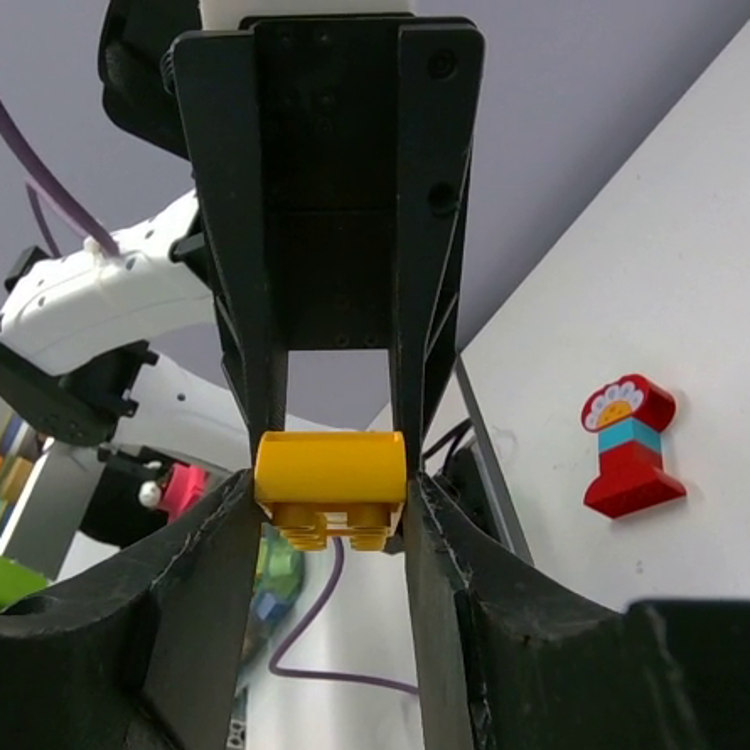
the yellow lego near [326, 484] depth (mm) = 139
